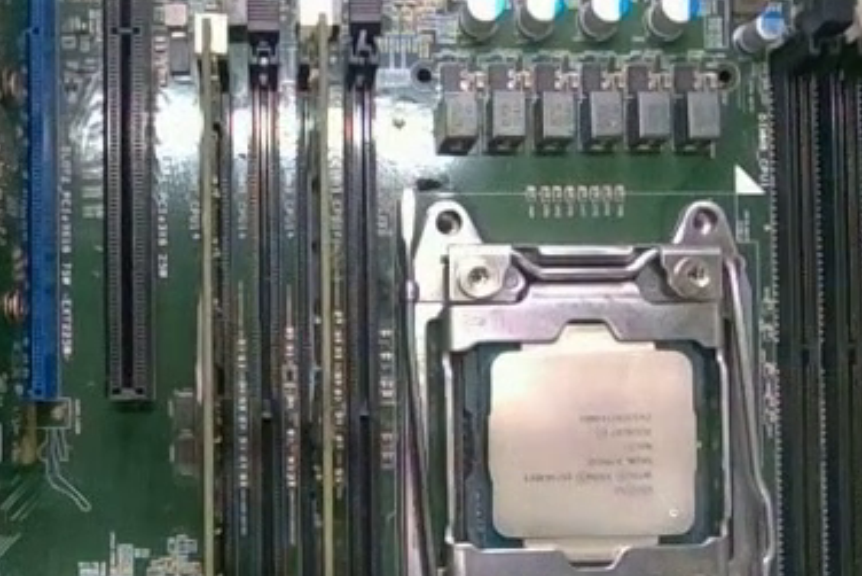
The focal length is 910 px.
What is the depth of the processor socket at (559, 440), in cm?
19.7
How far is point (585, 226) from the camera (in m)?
0.196
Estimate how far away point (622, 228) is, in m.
0.196
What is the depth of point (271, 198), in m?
0.193
